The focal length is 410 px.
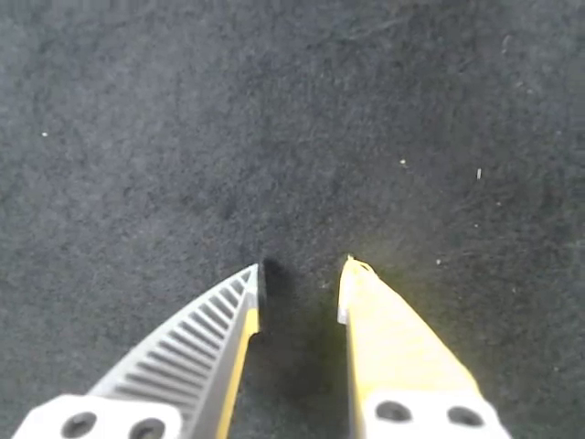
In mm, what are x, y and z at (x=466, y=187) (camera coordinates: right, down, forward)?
(64, -9, 145)

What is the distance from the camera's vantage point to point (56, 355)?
0.568 feet

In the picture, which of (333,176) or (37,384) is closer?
(333,176)

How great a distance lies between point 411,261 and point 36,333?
153 millimetres

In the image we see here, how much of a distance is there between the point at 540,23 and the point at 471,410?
12.1 cm

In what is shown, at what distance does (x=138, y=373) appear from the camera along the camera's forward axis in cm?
8.7

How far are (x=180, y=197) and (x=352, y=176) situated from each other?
0.063m

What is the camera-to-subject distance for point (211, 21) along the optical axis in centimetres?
13.9

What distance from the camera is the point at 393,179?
146mm

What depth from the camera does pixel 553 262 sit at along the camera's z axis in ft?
0.491

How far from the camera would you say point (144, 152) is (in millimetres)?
151

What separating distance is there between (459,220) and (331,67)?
2.75 inches

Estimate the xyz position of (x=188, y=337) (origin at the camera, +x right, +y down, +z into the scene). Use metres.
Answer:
(-0.022, 0.029, 0.099)

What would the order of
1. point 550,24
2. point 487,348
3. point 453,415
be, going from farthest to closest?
point 487,348 > point 550,24 > point 453,415

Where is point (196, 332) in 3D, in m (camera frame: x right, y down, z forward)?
(-0.021, 0.029, 0.101)

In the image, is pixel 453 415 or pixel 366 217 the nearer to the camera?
pixel 453 415

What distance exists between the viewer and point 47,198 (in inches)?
6.22

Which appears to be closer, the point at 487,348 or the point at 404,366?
the point at 404,366

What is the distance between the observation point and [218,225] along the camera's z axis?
15.5 centimetres

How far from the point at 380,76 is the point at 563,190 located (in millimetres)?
75

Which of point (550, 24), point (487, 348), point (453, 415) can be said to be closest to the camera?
point (453, 415)

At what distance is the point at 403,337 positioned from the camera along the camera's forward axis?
9.8 centimetres

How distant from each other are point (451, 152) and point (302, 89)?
0.055 metres
